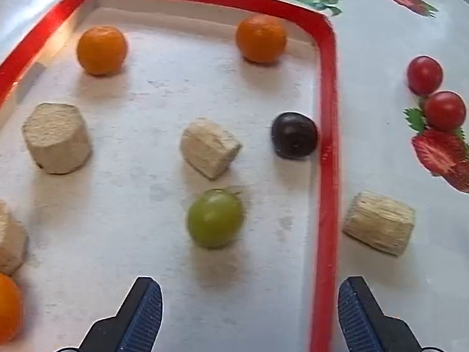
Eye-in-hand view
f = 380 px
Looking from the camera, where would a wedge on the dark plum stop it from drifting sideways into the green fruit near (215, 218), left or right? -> left
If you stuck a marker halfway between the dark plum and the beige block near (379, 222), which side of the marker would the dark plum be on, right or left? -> left
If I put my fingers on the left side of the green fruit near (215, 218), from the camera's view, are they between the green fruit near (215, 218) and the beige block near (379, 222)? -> no
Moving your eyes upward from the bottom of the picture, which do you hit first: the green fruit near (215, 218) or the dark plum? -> the green fruit
